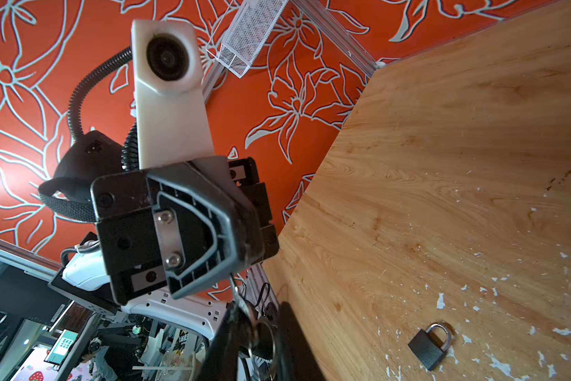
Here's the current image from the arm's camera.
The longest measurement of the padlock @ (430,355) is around 5.3 centimeters.
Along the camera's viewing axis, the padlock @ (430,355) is 28.1 centimeters out.
